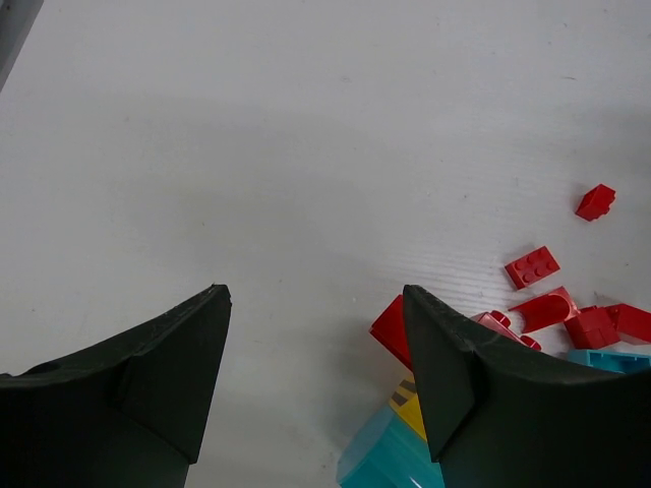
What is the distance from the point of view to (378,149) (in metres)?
0.26

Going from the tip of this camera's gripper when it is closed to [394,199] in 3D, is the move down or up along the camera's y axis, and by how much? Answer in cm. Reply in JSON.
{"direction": "up", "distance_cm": 4.7}

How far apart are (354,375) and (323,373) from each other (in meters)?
0.02

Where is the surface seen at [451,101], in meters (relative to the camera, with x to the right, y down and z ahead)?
(0.082, -0.099, 0.265)

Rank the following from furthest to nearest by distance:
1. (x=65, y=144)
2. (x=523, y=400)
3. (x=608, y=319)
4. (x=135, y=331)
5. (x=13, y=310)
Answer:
1. (x=65, y=144)
2. (x=13, y=310)
3. (x=608, y=319)
4. (x=135, y=331)
5. (x=523, y=400)

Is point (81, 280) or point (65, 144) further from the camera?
point (65, 144)

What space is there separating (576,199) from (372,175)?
125 mm

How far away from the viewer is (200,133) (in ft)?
0.88

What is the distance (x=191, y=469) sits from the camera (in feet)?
0.36

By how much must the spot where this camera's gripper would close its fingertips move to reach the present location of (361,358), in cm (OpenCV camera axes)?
(2.4, 4.5, 7.4)

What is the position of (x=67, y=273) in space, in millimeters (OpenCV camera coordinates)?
(-163, 15, 246)

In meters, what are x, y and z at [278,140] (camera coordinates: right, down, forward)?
(-0.033, -0.072, 0.264)

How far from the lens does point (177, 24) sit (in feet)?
0.97

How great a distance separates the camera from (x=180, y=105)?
10.82 inches

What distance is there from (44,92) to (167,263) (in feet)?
0.55

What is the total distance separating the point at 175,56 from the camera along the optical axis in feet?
0.94

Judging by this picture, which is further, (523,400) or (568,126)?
(568,126)

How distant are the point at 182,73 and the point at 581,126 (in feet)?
0.90

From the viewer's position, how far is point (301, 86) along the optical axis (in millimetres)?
274

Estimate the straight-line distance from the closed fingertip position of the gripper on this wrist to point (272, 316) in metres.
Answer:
0.09

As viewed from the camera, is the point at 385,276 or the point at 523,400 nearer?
the point at 523,400

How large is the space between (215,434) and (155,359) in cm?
15.1

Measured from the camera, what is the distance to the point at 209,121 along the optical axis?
0.886 feet

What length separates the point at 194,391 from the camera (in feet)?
0.37

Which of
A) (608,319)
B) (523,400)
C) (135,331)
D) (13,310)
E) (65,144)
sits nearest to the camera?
(523,400)

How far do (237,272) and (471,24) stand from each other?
23.8cm

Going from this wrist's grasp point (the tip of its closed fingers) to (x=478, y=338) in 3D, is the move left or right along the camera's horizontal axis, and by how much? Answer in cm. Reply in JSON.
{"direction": "right", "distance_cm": 4.0}
